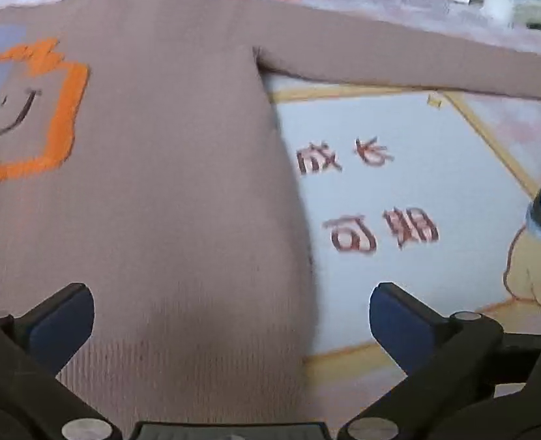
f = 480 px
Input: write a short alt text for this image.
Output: a gripper's view of a taupe top laid flat on a printed white surface.
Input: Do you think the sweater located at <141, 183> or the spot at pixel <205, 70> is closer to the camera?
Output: sweater located at <141, 183>
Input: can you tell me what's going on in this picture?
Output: a brownish long-sleeved top is spread out over a white surface with printed characters and yellowish lines, with dark gripper fingers with blue tips at the bottom.
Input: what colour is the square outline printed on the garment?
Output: orange
